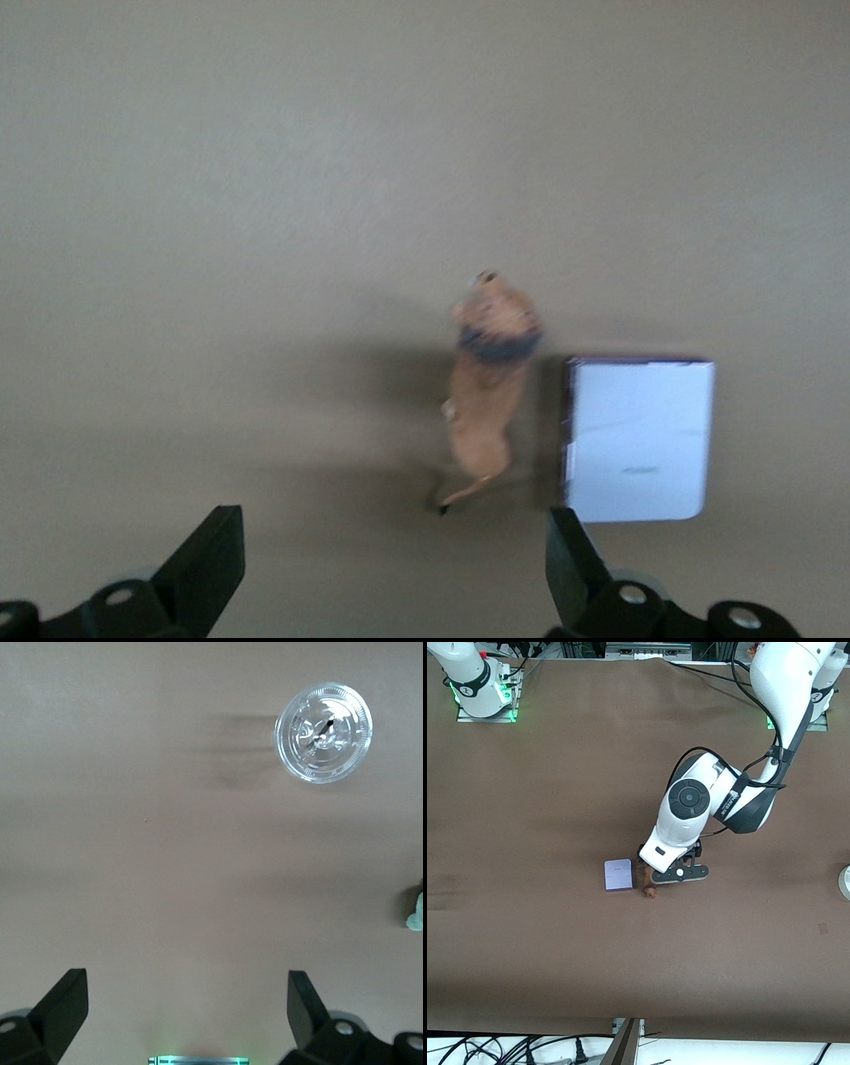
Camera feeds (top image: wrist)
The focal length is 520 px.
Q1. How much should the hand move in the plane perpendicular to the gripper's axis to point right at the whole lion @ [491, 386]?
A1. right: 36 millimeters and up: 32 millimeters

Q2. Looking at the image, does the phone @ [637, 440] sit to the right of the end effector? Return a boolean.
A2. true

Q3. Teleop check — nudging the hand 100 millimeters forward, would it still be short of the whole lion @ [491, 386]? Return a boolean.
A3. false

